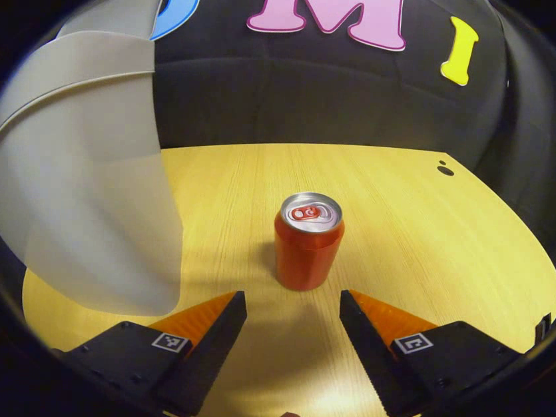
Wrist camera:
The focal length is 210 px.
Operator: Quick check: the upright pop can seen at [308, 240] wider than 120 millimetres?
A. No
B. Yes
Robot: A
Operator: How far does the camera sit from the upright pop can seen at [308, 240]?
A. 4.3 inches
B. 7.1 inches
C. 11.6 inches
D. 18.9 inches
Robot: B
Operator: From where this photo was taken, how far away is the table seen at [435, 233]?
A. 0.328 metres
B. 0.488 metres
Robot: A
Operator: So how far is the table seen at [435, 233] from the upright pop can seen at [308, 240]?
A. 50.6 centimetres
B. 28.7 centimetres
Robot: B
